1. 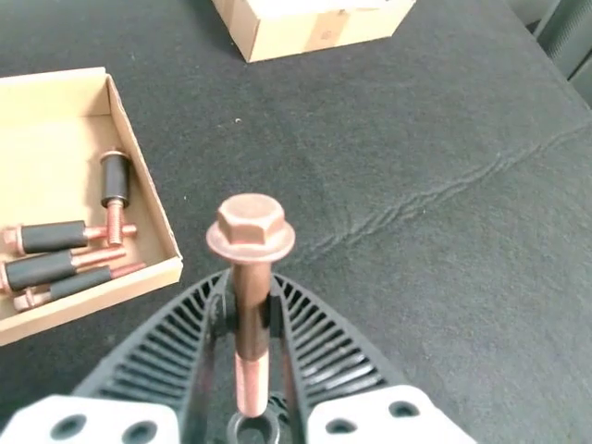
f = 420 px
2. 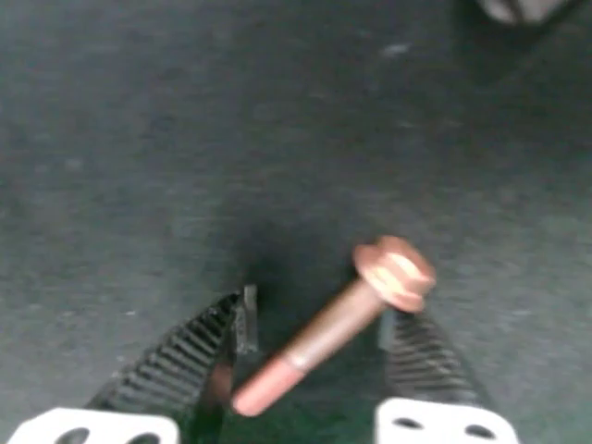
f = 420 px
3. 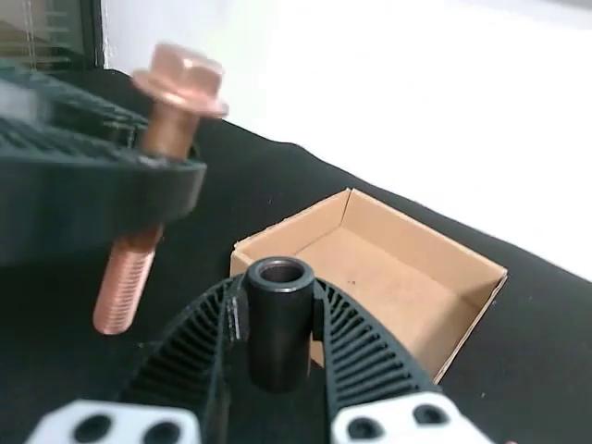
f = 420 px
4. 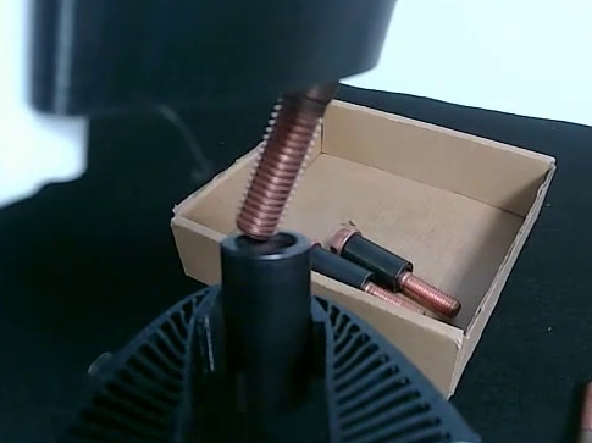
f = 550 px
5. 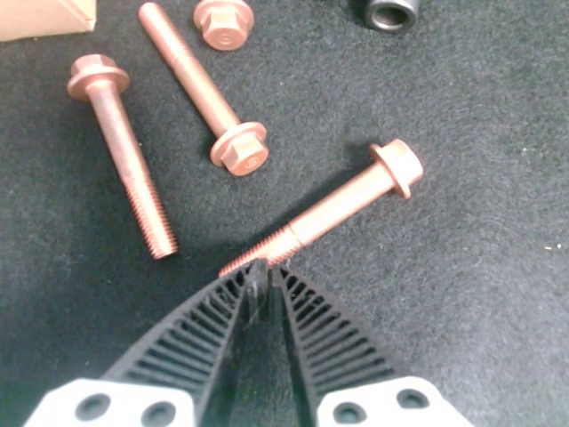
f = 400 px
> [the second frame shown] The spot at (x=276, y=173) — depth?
107 mm
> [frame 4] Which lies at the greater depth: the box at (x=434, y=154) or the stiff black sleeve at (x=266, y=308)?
the box
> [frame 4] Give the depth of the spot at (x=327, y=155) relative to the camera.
407 mm
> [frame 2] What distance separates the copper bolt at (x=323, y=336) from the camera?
119 mm
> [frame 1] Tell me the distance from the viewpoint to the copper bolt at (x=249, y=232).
107 mm
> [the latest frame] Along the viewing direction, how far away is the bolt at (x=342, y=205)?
136 mm
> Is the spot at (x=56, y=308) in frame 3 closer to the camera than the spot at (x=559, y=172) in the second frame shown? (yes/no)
no
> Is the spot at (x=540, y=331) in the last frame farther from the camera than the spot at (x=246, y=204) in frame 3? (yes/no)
no
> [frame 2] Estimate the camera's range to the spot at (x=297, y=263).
119 mm
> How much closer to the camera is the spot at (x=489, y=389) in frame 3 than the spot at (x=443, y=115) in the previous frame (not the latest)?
164 mm
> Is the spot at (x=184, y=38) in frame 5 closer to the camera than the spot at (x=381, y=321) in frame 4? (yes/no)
yes
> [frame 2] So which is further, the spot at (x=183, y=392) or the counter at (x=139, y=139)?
the counter at (x=139, y=139)
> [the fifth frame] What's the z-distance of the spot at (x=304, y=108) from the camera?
155 mm
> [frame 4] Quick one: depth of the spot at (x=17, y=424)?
248 mm
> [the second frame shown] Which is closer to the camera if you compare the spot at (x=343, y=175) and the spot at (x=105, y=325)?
the spot at (x=343, y=175)
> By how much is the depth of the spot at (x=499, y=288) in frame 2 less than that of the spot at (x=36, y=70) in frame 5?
49 mm
